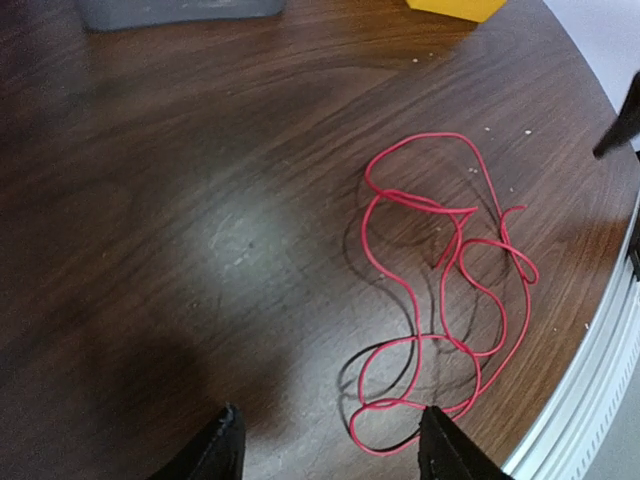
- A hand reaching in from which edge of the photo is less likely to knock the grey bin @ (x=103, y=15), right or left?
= right
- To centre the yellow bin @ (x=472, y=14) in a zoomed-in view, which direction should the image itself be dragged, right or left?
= left
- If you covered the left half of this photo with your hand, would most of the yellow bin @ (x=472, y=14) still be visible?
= yes
